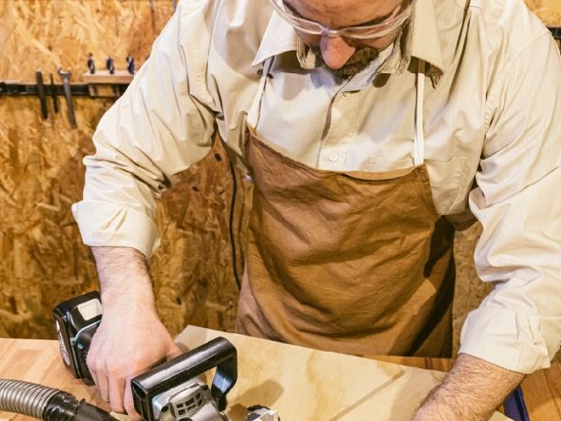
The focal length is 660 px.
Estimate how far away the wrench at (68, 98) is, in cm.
257.2
